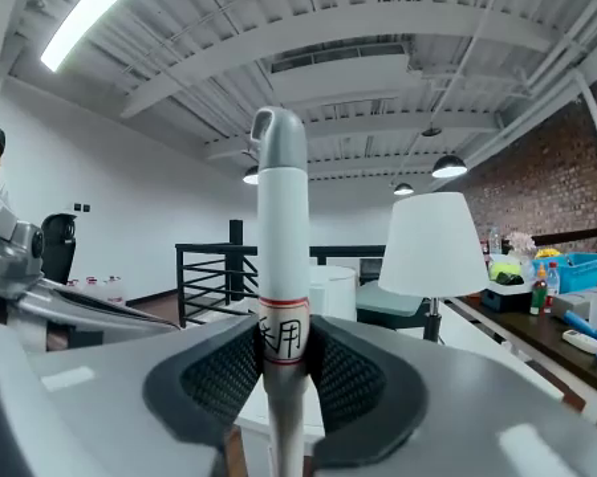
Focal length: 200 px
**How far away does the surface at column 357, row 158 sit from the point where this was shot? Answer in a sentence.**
The surface at column 357, row 158 sits about 4.56 m away.

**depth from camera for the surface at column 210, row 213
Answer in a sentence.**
I'd estimate 3.97 m.

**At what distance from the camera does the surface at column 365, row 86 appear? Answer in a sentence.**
I'd estimate 1.76 m.

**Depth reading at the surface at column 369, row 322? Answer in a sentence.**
The depth is 0.58 m.

